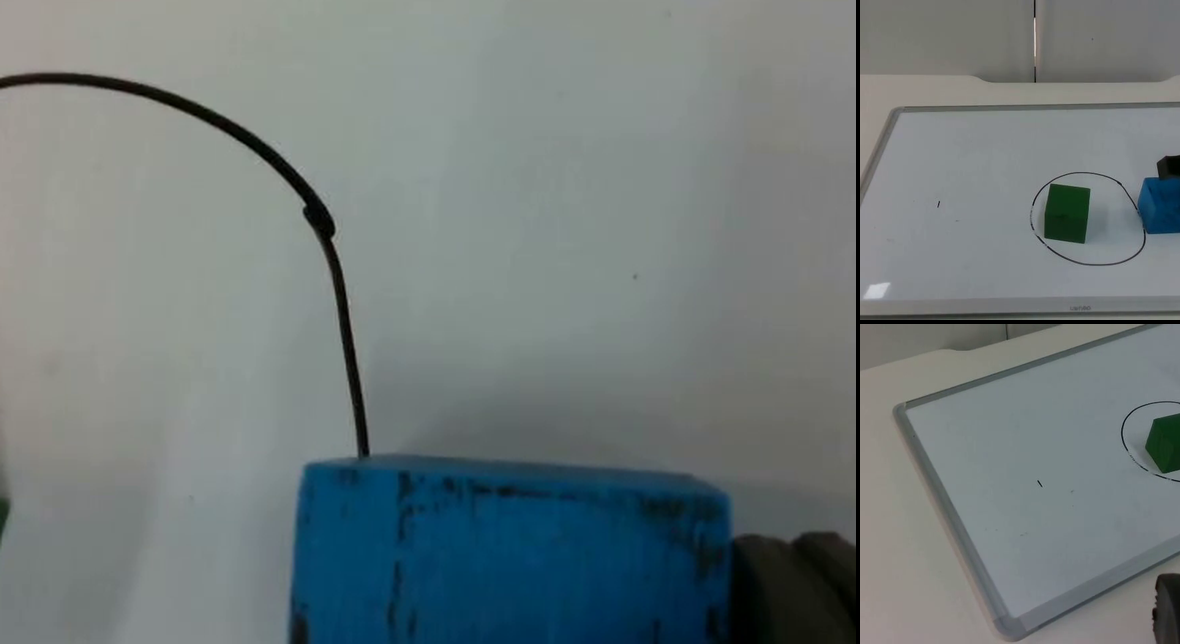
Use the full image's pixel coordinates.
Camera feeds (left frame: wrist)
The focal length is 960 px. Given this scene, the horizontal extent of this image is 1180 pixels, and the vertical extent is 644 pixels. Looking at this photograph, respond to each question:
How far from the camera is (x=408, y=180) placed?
172mm

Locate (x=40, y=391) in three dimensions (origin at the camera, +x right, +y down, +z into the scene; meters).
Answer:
(-0.072, 0.013, 0.178)

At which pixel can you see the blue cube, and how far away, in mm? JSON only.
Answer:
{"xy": [508, 579], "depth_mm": 101}

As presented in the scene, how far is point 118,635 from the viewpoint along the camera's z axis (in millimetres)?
170

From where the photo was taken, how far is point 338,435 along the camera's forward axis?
16.7 centimetres

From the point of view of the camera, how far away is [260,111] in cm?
17.8

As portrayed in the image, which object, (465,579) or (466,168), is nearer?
(465,579)

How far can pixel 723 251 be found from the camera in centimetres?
16.0

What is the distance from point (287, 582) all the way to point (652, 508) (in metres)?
0.085

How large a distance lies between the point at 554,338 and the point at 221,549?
0.069 metres

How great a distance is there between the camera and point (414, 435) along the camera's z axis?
165mm

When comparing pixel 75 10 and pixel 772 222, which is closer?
pixel 772 222

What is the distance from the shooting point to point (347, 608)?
0.104 m

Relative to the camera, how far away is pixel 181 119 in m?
0.181

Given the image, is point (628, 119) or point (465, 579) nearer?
point (465, 579)

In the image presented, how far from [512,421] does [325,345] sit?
3.6 centimetres

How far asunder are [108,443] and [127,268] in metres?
0.032

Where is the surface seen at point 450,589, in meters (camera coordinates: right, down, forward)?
(0.002, 0.028, 0.102)
